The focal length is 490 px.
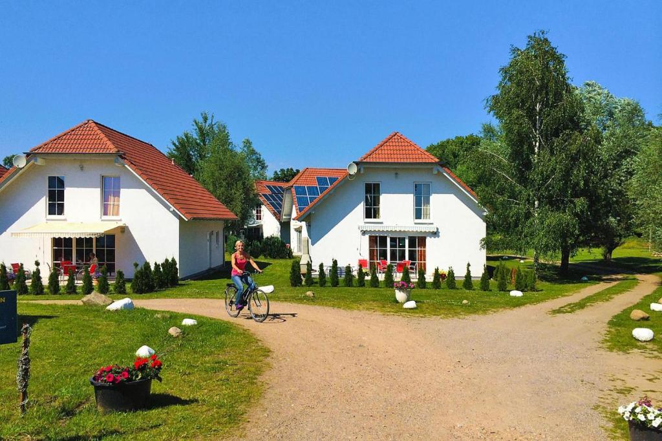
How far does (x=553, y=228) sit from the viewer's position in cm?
2128

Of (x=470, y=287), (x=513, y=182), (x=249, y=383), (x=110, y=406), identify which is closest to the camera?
(x=110, y=406)

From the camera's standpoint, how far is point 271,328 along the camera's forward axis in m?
11.1

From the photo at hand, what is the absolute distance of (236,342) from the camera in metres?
9.54

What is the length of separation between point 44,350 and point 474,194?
19.4 meters

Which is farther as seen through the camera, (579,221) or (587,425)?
(579,221)

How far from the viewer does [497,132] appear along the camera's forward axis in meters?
39.8

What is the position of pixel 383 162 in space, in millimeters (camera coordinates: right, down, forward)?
(2470, -2746, 23125)

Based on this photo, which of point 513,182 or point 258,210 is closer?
point 513,182

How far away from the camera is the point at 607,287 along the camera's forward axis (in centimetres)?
2230

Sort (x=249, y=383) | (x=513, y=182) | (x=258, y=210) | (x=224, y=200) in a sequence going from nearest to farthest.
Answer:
1. (x=249, y=383)
2. (x=513, y=182)
3. (x=224, y=200)
4. (x=258, y=210)

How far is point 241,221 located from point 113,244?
957 inches

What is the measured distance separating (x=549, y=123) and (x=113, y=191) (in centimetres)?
2043

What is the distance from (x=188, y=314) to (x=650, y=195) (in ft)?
61.6

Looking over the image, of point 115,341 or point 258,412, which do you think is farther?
point 115,341

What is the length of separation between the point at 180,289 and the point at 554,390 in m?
15.2

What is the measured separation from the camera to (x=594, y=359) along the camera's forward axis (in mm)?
9156

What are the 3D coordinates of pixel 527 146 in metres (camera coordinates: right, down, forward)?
(9.55, -3.60, 23.72)

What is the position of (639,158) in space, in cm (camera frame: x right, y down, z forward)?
(1557, -312, 2462)

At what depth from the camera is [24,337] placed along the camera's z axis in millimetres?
5656

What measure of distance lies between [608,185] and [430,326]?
16652 millimetres

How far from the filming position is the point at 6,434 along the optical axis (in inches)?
201

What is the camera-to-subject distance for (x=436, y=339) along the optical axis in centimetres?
1051
